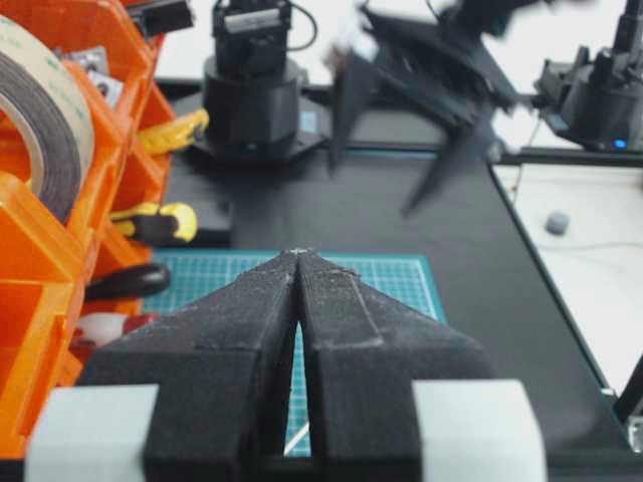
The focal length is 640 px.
1. Could you tell me how far apart the rack near (31, 291) and the spot at pixel (263, 58) really are (m)?
0.458 m.
2. What is the distance between the spot at pixel (593, 309) and the spot at pixel (247, 38), measured point to point (m)?
1.268 m.
3. what depth is the spot at pixel (549, 335) at
Answer in m.
0.550 m.
4. Range to the rack near (31, 291) (m)?
0.259 m.
5. In this picture, how far from the camera is the spot at pixel (413, 293) (m)?
0.566 m.
6. Estimate the distance between the camera and the spot at pixel (263, 58). Answer in m.
0.663 m.
7. Is the spot at pixel (450, 103) nearer the camera than the spot at pixel (593, 309), or is it the reverse?
The spot at pixel (450, 103).
8. Estimate the distance between the camera and the spot at pixel (580, 335). Answer in m.
0.553 m.
